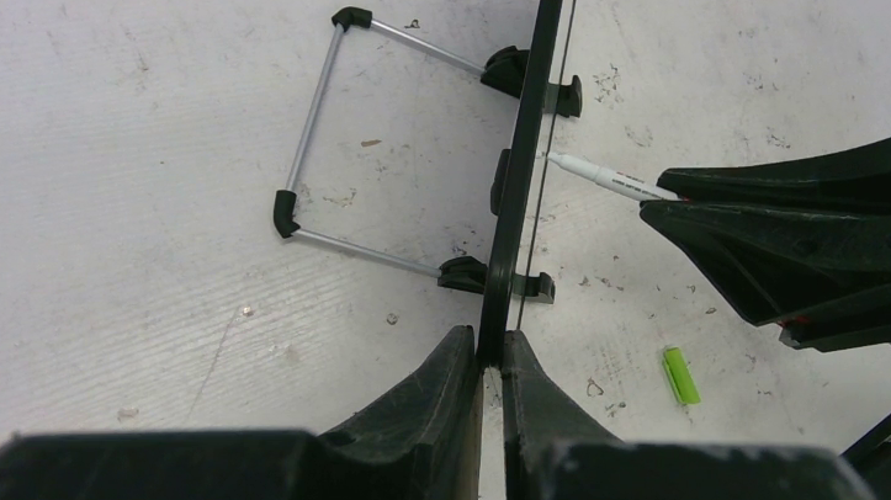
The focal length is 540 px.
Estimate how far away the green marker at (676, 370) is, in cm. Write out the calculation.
Actual size ≈ 4.1 cm
Endpoints: (667, 349), (691, 403)
Size in the image = sqrt((691 - 667)^2 + (403 - 349)^2) = 59 px
Depth = focal length * actual size / size in the image = 540 * 4.1 / 59 = 37.5 cm
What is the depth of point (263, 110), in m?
0.303
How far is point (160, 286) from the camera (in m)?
0.268
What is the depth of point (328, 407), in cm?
29.0
